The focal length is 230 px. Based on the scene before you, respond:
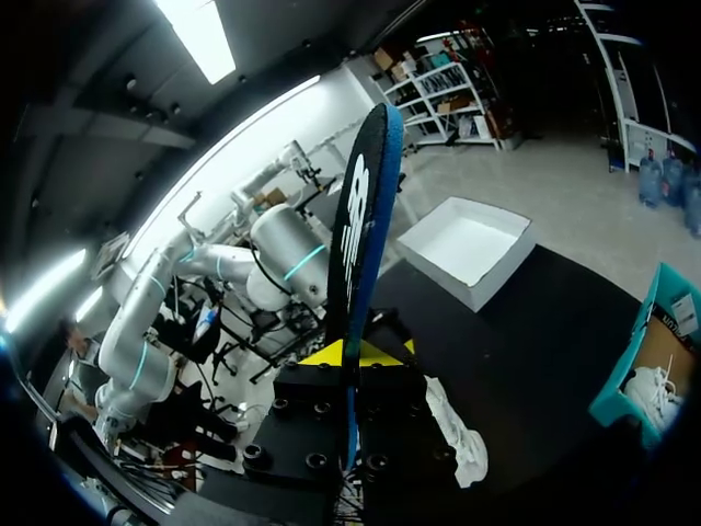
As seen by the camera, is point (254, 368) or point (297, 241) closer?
point (297, 241)

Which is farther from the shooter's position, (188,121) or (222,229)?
(188,121)

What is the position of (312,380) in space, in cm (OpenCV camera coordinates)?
(-1.5, 4.5, 7.6)

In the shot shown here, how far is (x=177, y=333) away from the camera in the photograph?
208.4 cm

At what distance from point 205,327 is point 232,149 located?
3.621 meters

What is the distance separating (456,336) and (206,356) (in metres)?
2.717

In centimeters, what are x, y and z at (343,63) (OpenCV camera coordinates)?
(-18.8, -410.6, 359.3)

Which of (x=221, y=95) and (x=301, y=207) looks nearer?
(x=301, y=207)

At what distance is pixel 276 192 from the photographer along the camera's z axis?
4043 mm

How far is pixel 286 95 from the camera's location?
11.646ft

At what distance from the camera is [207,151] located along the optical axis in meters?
3.508

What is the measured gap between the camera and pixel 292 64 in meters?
3.335

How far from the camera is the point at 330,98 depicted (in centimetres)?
389.3

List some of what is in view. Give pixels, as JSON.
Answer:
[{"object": "ceiling lamp", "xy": [203, 33]}]

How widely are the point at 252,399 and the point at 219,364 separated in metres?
1.194

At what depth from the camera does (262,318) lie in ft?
6.269

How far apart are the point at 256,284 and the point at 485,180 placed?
277.7 centimetres

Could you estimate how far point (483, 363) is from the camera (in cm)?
42.2
